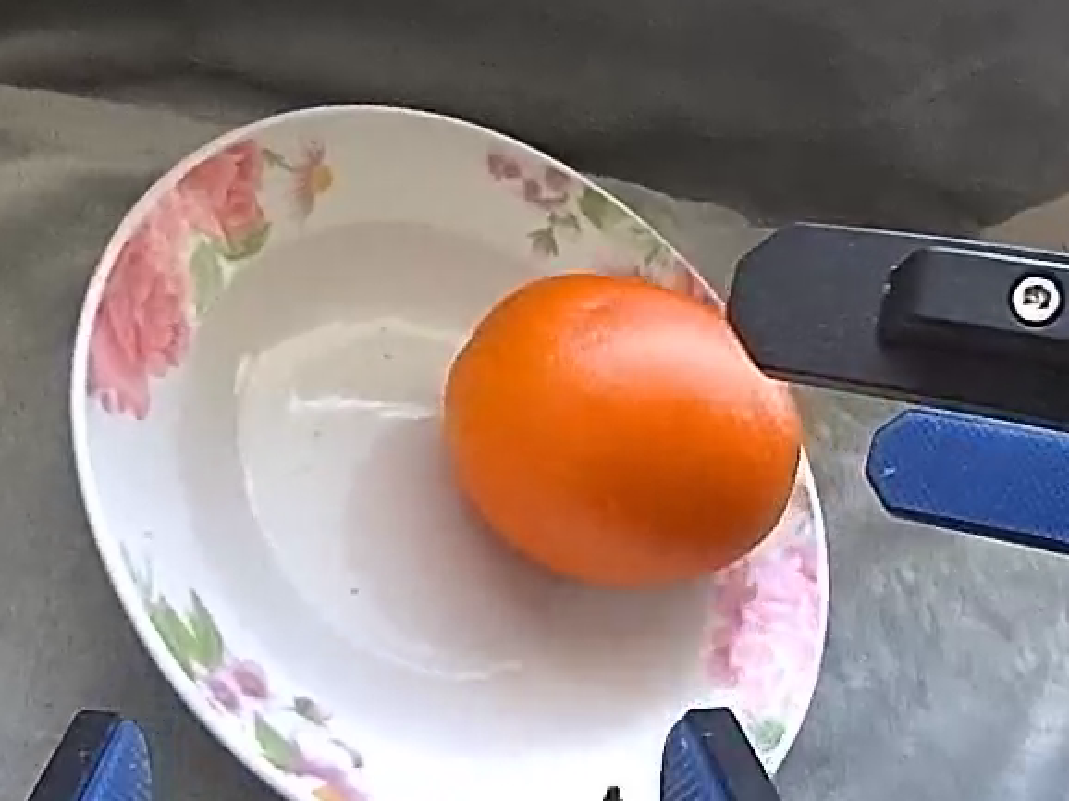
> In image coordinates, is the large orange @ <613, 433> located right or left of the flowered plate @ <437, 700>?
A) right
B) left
A
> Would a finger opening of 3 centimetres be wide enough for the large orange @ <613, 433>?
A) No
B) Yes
A
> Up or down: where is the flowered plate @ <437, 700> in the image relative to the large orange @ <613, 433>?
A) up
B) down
B
